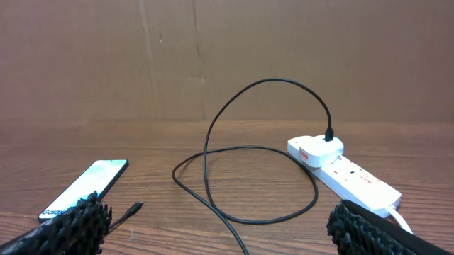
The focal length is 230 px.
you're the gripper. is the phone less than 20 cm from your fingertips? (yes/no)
no

